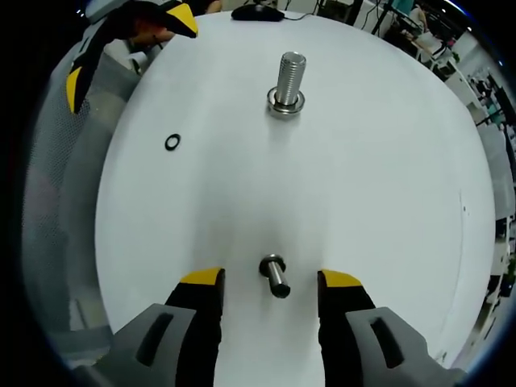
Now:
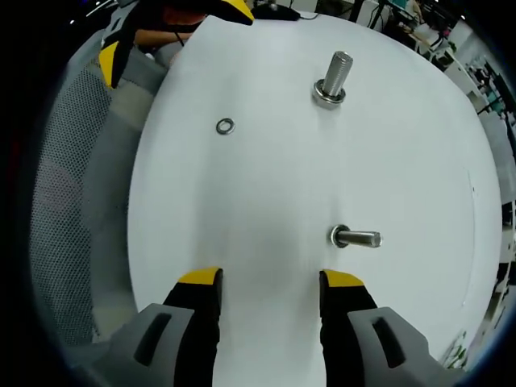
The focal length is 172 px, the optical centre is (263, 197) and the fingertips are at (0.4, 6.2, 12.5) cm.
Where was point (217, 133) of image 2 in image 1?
[166, 149]
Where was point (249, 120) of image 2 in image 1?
[196, 135]
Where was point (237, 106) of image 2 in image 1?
[187, 120]
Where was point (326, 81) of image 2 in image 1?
[278, 89]
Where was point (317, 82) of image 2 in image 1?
[270, 91]
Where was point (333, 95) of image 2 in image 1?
[289, 104]
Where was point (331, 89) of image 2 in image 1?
[286, 97]
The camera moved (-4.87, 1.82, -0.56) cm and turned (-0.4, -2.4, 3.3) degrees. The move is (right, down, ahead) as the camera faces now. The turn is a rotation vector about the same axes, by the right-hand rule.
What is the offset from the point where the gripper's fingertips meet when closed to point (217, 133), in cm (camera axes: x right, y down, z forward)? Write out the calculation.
Same point in image 1: (166, 149)
Lens distortion: too large to triangulate
Depth by eye ≈ 15.8 cm
Right of the camera ≈ -4.5 cm
Down from the camera ≈ -6.4 cm
Offset = (right, down, depth) - fingertips = (-4.5, -6.4, 15.8) - (0.4, 6.2, 12.5) = (-4.9, -12.6, 3.3) cm
Between the fingers? no
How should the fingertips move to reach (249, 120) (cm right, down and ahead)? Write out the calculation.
Same point in image 1: (196, 135)
Lens distortion: too large to triangulate
Depth by eye ≈ 16.0 cm
Right of the camera ≈ -1.4 cm
Down from the camera ≈ -7.7 cm
Offset = (right, down, depth) - fingertips = (-1.4, -7.7, 16.0) - (0.4, 6.2, 12.5) = (-1.8, -13.9, 3.5) cm
Between the fingers? no
